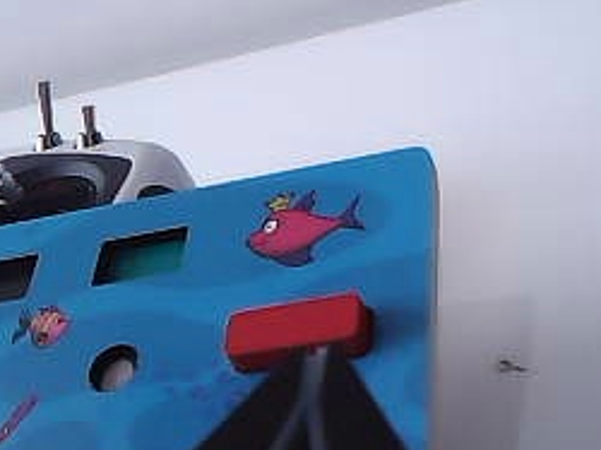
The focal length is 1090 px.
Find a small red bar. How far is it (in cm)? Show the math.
Pixel: (265, 333)
Endpoints: (224, 344), (371, 321)
Size in the image = sqrt((371 - 224)^2 + (344 - 321)^2) = 149 px
Actual size ≈ 3.5 cm
Distance = focal length * actual size / size in the image = 1090 * 3.5 / 149 = 25.6 cm
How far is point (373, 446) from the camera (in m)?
0.094
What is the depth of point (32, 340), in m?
0.279
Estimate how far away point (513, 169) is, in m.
0.402
